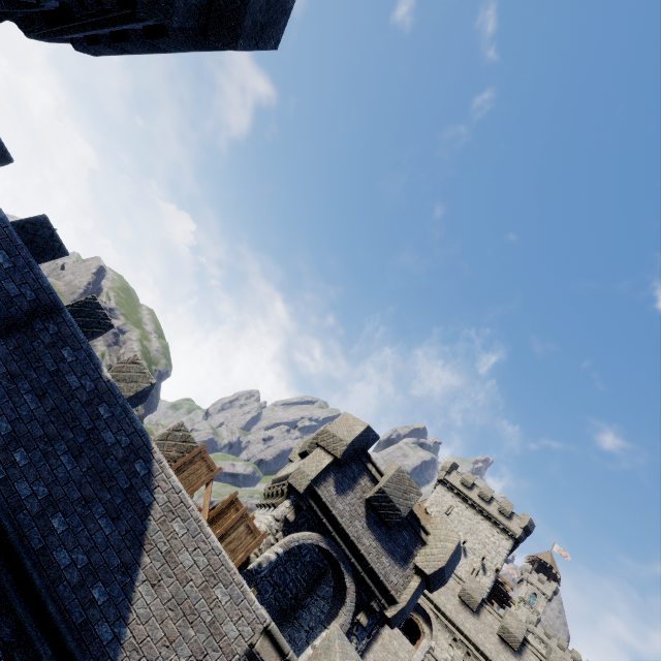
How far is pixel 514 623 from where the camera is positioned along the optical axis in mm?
23453

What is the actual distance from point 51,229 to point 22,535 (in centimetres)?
908

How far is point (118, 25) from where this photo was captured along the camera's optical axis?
7605 millimetres

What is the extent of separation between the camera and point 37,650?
5453 millimetres

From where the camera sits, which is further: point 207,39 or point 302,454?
point 302,454

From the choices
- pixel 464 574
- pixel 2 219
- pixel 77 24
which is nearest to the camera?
pixel 2 219

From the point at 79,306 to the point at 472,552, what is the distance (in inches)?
1773

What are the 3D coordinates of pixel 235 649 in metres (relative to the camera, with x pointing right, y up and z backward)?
(-1.78, -5.99, -6.21)

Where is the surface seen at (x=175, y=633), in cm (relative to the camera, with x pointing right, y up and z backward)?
(-284, -553, -603)

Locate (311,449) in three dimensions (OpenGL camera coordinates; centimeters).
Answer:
(-85, -533, -1477)

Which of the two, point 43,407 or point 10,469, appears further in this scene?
point 43,407

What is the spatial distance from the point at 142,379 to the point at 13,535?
6220mm

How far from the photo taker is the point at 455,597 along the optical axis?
82.2ft

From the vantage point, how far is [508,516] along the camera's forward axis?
4016cm

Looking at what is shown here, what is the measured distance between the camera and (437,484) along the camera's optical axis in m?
44.9

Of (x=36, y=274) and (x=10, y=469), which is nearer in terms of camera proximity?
(x=10, y=469)

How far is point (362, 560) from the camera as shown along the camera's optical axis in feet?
37.6

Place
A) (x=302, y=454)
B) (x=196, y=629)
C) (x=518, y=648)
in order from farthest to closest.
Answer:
(x=518, y=648) → (x=302, y=454) → (x=196, y=629)

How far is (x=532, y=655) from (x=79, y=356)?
3277cm

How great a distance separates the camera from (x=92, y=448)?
6.84 metres

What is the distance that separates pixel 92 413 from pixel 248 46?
8.83 metres

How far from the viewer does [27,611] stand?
562 cm

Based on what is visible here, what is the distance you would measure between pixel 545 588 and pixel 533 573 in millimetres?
3139
